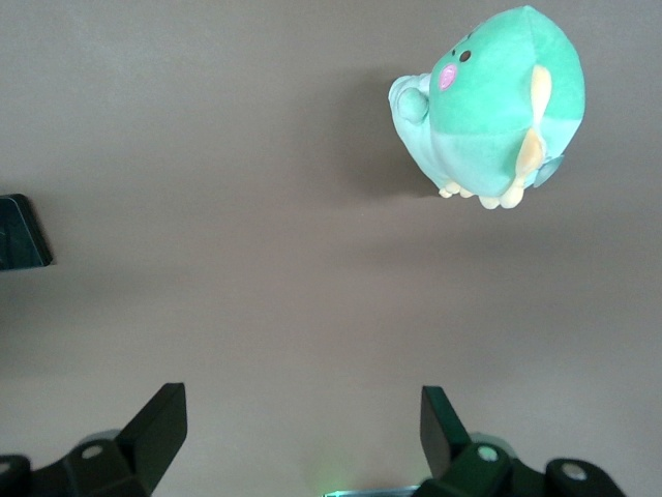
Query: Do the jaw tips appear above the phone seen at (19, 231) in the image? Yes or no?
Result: no
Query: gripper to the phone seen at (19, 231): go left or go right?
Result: left
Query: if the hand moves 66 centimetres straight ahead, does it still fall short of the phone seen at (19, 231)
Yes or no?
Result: no
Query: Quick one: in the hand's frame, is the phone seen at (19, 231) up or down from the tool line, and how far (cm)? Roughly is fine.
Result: up by 5
